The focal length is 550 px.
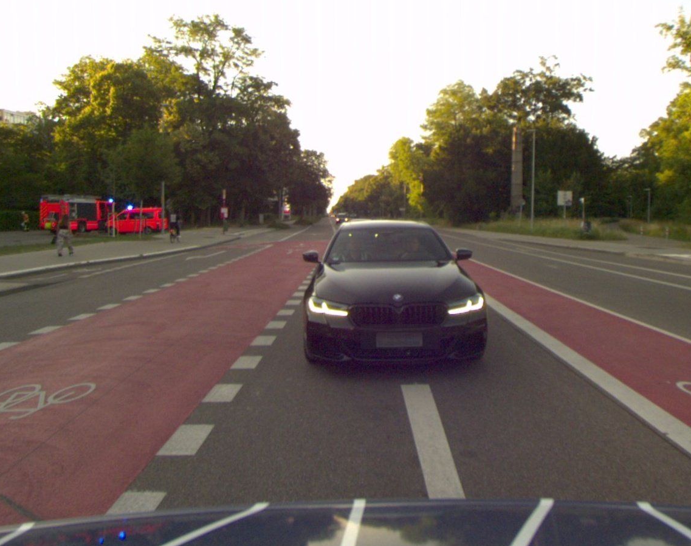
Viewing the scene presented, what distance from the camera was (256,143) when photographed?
182 ft

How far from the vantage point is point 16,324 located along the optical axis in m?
9.34

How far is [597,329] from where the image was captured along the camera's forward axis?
810 centimetres

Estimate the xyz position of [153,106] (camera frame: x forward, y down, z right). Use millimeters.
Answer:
(58657, -18034, -20557)

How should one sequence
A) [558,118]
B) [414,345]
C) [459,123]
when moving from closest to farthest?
[414,345], [558,118], [459,123]

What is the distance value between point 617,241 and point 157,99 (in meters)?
48.0

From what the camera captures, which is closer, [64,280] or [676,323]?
[676,323]

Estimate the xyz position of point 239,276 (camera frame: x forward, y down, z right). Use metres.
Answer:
(15.02, 0.06, -2.82)

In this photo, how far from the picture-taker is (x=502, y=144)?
65.4 meters

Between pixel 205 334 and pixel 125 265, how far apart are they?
43.3 feet

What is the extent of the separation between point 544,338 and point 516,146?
197 feet

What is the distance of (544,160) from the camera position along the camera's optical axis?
61.5m

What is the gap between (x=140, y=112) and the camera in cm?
6097

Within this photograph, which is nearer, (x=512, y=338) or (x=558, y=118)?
(x=512, y=338)

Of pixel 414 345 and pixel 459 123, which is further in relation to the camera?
pixel 459 123

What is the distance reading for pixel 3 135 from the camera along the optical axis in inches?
2703

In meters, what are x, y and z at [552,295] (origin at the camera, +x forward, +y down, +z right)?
(11.35, 0.43, 4.27)

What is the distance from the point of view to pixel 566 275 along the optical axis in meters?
15.3

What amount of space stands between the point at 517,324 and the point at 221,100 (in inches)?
1919

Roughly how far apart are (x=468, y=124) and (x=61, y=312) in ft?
225

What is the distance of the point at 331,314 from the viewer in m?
5.37

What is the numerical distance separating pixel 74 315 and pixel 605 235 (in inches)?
1348

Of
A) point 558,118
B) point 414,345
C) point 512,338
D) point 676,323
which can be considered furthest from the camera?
point 558,118
